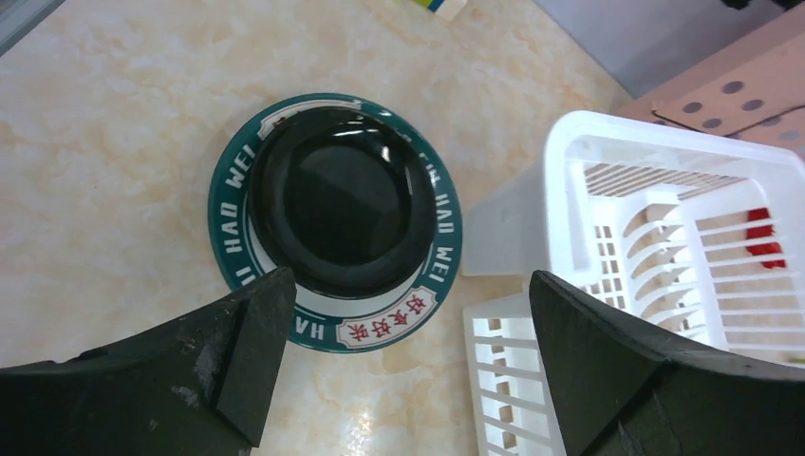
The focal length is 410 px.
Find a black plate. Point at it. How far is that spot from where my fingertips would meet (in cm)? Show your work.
Where the fingertips would meet: at (409, 281), depth: about 14.9 cm
Black plate: at (342, 206), depth: about 32.0 cm
Ahead = object depth - fingertip depth = 32.0 - 14.9 = 17.1 cm
Right of the fingertips: about -5.2 cm
Down from the fingertips: about -3.6 cm
Distance = sqrt(ahead^2 + right^2 + down^2) = sqrt(17.1^2 + (-5.2)^2 + (-3.6)^2) = 18.2 cm
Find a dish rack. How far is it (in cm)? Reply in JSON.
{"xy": [655, 211], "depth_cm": 44.9}
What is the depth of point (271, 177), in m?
0.291
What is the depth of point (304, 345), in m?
0.275
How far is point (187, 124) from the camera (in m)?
0.291
